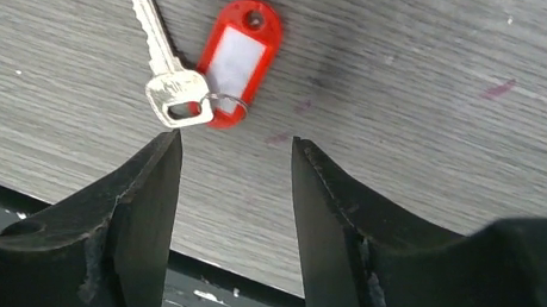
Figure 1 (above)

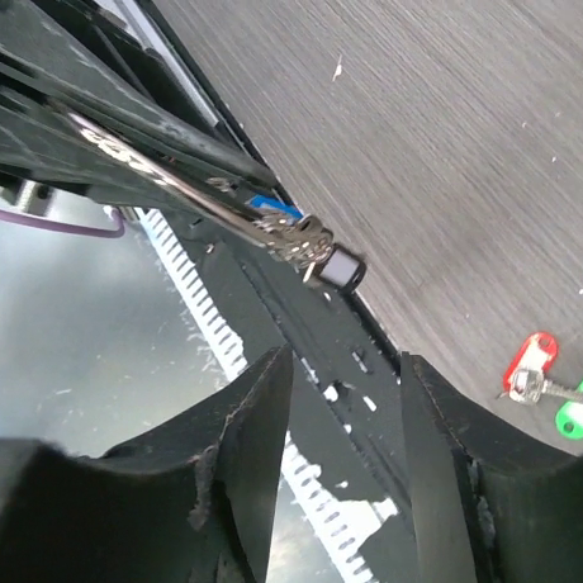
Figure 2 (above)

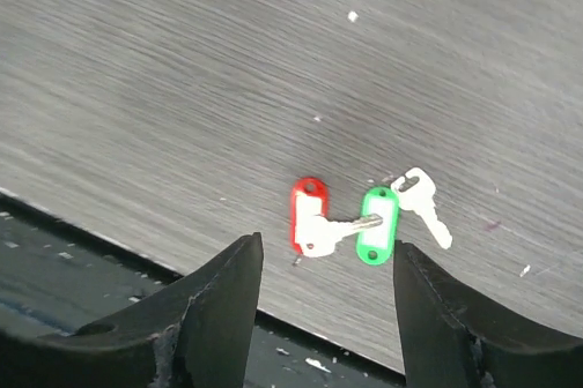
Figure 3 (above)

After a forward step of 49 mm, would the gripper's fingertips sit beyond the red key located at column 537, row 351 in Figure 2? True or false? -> false
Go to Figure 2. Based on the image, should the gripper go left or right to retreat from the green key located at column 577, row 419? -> left
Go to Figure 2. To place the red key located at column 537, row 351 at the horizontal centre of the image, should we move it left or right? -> left
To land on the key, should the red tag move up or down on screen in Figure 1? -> down
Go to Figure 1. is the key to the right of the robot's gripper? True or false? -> false
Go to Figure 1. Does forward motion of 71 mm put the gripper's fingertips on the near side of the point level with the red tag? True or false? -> false
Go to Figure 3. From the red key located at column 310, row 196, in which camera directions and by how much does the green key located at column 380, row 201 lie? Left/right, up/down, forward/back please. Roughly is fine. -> right: 42 mm, down: 3 mm, back: 2 mm
